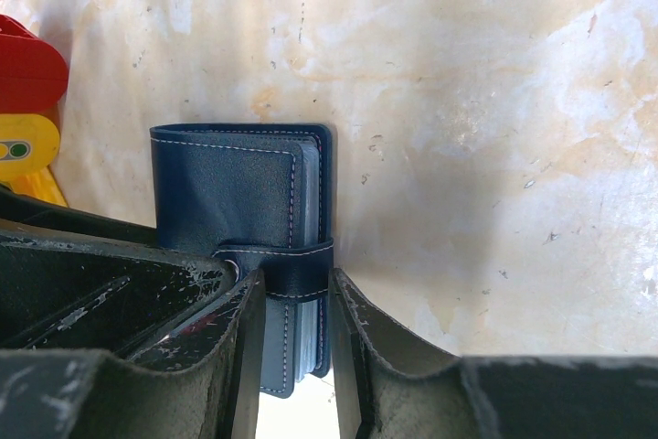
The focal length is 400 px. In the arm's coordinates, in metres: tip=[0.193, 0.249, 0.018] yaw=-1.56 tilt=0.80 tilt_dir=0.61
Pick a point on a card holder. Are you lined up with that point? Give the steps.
Card holder: pixel (242, 183)
Spot straight below the gripper: (298, 276)
Offset right in the picture ≈ -0.018 m
Offset up in the picture ≈ 0.034 m
Picture right, in the arm's axes = (cos(yaw), sin(yaw)) = (cos(-1.56), sin(-1.56)) = (0.011, -1.000)
Picture up, in the arm's axes = (-sin(yaw), cos(yaw)) = (1.000, 0.011)
Move = offset right · picture right + offset up · picture up = -0.018 · (0.011, -1.000) + 0.034 · (1.000, 0.011) = (0.034, 0.018) m
Goal = tip + move = (0.193, 0.249) + (0.034, 0.018) = (0.227, 0.267) m
Length of the move = √(0.034² + 0.018²) = 0.038 m
Lined up (within 0.02 m)? 0.038 ≥ 0.02, so no
